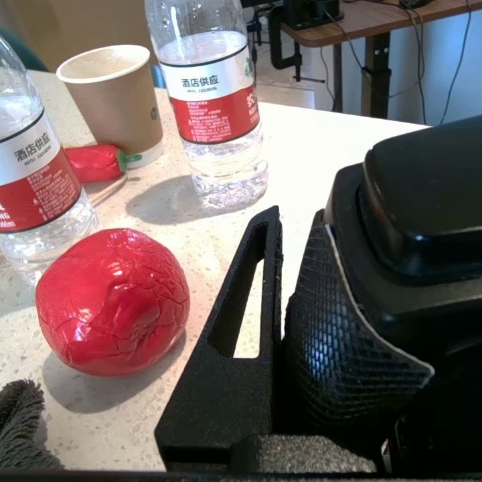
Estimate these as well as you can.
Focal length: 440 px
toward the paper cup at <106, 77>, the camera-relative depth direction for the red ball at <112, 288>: farther
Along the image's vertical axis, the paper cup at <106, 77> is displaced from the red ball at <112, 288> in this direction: up.
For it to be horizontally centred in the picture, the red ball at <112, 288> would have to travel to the right.
